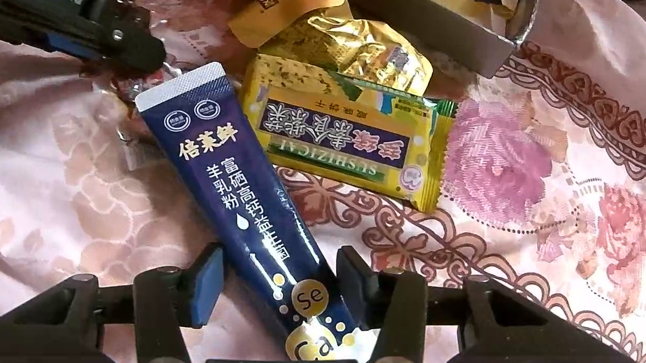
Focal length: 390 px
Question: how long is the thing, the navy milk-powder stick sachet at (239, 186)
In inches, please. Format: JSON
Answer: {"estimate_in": 4.0}

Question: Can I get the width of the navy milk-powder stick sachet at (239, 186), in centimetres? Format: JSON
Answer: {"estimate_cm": 2.9}

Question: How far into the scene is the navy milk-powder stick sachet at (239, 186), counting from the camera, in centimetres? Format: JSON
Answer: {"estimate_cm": 13.9}

